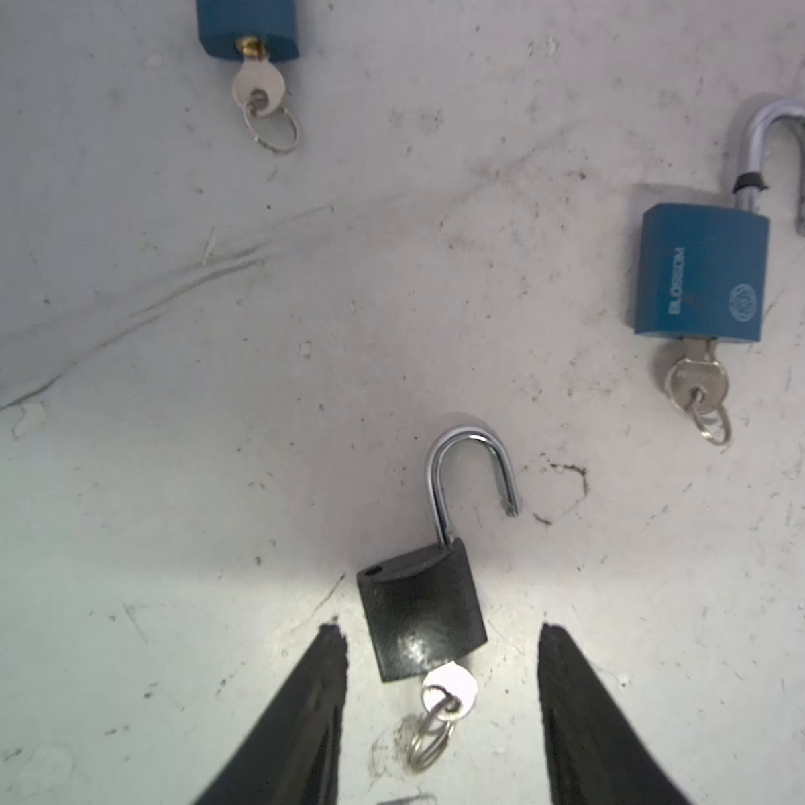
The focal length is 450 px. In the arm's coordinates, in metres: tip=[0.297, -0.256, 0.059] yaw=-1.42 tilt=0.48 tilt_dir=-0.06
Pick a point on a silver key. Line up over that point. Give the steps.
Silver key: pixel (451, 686)
Spot straight below the gripper: (431, 595)
Offset right in the picture ≈ 0.007 m
Offset up in the picture ≈ -0.031 m
Picture right, in the arm's axes = (cos(yaw), sin(yaw)) = (cos(-1.42), sin(-1.42)) = (0.150, -0.989)
Picture up, in the arm's axes = (-sin(yaw), cos(yaw)) = (0.989, 0.150)
Move = offset right · picture right + offset up · picture up = 0.007 · (0.150, -0.989) + (-0.031) · (0.989, 0.150) = (-0.030, -0.012) m
Target = tip + move = (0.297, -0.256) + (-0.030, -0.012) = (0.267, -0.268) m
Length of the move = √((-0.030)² + (-0.012)²) = 0.032 m
Lined up before moving (within 0.02 m)? 0.032 ≥ 0.02, so no
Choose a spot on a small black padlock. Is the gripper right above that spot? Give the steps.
Small black padlock: pixel (421, 621)
Spot straight below the gripper: (431, 595)
Offset right in the picture ≈ -0.003 m
Offset up in the picture ≈ -0.007 m
Picture right, in the arm's axes = (cos(yaw), sin(yaw)) = (cos(-1.42), sin(-1.42)) = (0.150, -0.989)
Picture up, in the arm's axes = (-sin(yaw), cos(yaw)) = (0.989, 0.150)
Move = offset right · picture right + offset up · picture up = -0.003 · (0.150, -0.989) + (-0.007) · (0.989, 0.150) = (-0.007, 0.002) m
Target = tip + move = (0.297, -0.256) + (-0.007, 0.002) = (0.290, -0.254) m
Length of the move = √((-0.007)² + 0.002²) = 0.007 m
Lined up (within 0.02 m)? 0.007 < 0.02, so yes
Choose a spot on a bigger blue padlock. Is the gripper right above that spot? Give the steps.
Bigger blue padlock: pixel (696, 272)
Spot straight below the gripper: (431, 595)
Offset right in the picture ≈ 0.075 m
Offset up in the picture ≈ 0.084 m
Picture right, in the arm's axes = (cos(yaw), sin(yaw)) = (cos(-1.42), sin(-1.42)) = (0.150, -0.989)
Picture up, in the arm's axes = (-sin(yaw), cos(yaw)) = (0.989, 0.150)
Move = offset right · picture right + offset up · picture up = 0.075 · (0.150, -0.989) + 0.084 · (0.989, 0.150) = (0.094, -0.062) m
Target = tip + move = (0.297, -0.256) + (0.094, -0.062) = (0.391, -0.318) m
Length of the move = √(0.094² + (-0.062)²) = 0.113 m
Lined up (within 0.02 m)? 0.113 ≥ 0.02, so no
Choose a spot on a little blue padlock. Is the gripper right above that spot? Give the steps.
Little blue padlock: pixel (247, 27)
Spot straight below the gripper: (431, 595)
Offset right in the picture ≈ -0.047 m
Offset up in the picture ≈ 0.142 m
Picture right, in the arm's axes = (cos(yaw), sin(yaw)) = (cos(-1.42), sin(-1.42)) = (0.150, -0.989)
Picture up, in the arm's axes = (-sin(yaw), cos(yaw)) = (0.989, 0.150)
Move = offset right · picture right + offset up · picture up = -0.047 · (0.150, -0.989) + 0.142 · (0.989, 0.150) = (0.133, 0.068) m
Target = tip + move = (0.297, -0.256) + (0.133, 0.068) = (0.430, -0.188) m
Length of the move = √(0.133² + 0.068²) = 0.149 m
Lined up (within 0.02 m)? 0.149 ≥ 0.02, so no
